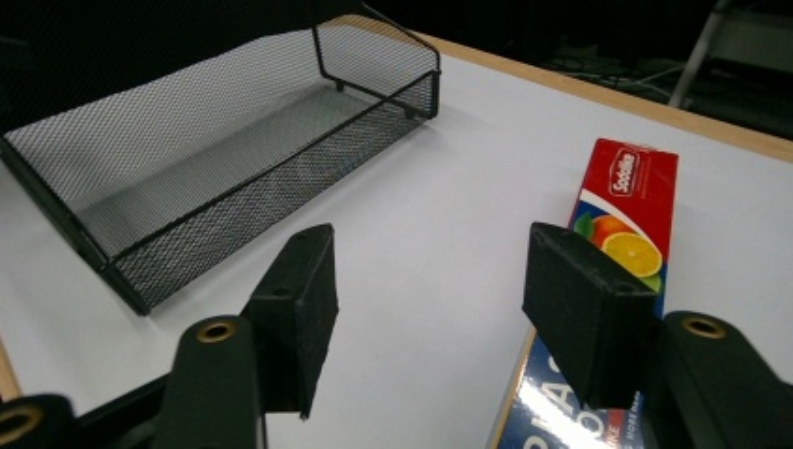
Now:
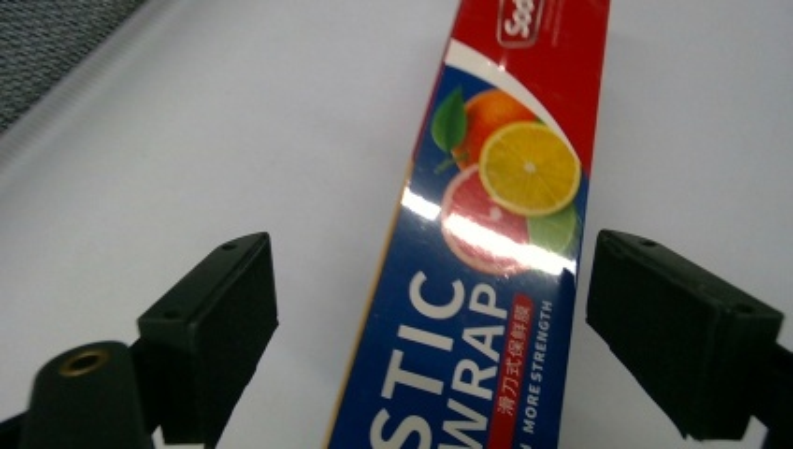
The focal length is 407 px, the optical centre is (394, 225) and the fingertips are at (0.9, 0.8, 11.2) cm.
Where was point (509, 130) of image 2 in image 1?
[618, 235]
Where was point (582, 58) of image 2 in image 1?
[661, 206]
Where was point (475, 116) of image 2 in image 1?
[598, 226]
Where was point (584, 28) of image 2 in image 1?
[661, 192]
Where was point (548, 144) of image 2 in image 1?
[642, 245]
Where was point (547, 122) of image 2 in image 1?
[640, 233]
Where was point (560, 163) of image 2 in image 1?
[649, 254]
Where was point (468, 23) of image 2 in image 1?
[592, 182]
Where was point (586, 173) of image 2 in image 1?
[665, 260]
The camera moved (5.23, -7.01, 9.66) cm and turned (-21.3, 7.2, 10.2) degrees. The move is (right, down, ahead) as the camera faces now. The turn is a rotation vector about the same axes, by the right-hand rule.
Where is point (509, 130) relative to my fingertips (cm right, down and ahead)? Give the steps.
Match in image 1: (618, 235)
Lens distortion: small
Corrected for the turn = (618, 235) rotated by (21.3, -7.2, -10.2) degrees = (554, 45)
Disparity in y = 45 - 130 = -85 px
Pixels from centre = 45 - 225 = -180 px
Depth = (focal length * move down - pixels from centre * move ahead) / disparity = (407 * (-7.01) - (-180) * 9.66) / (-85) = (-2853.07 - (-1738.8)) / (-85) = -1114.27 / (-85) = 13.1 cm
Right of the camera = (x - centre x) * depth / focal length = (509 - 394) * 13.1 / 407 = 3.7 cm
Down from the camera = (y - centre y) * depth / focal length = (130 - 225) * 13.1 / 407 = -3.1 cm
Offset = (right, down, depth) - fingertips = (3.7, -3.1, 13.1) - (0.9, 0.8, 11.2) = (2.8, -3.9, 1.9) cm
Between the fingers? no
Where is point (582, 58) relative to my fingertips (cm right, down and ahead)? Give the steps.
Match in image 1: (661, 206)
Lens distortion: small
Corrected for the turn = (661, 206) rotated by (21.3, -7.2, -10.2) degrees = (596, 6)
Disparity in y = 6 - 58 = -52 px
Pixels from centre = 6 - 225 = -219 px
Depth = (focal length * move down - pixels from centre * move ahead) / disparity = (407 * (-7.01) - (-219) * 9.66) / (-52) = (-2853.07 - (-2115.54)) / (-52) = -737.53 / (-52) = 14.2 cm
Right of the camera = (x - centre x) * depth / focal length = (582 - 394) * 14.2 / 407 = 6.6 cm
Down from the camera = (y - centre y) * depth / focal length = (58 - 225) * 14.2 / 407 = -5.8 cm
Offset = (right, down, depth) - fingertips = (6.6, -5.8, 14.2) - (0.9, 0.8, 11.2) = (5.7, -6.6, 3.0) cm
Between the fingers? no
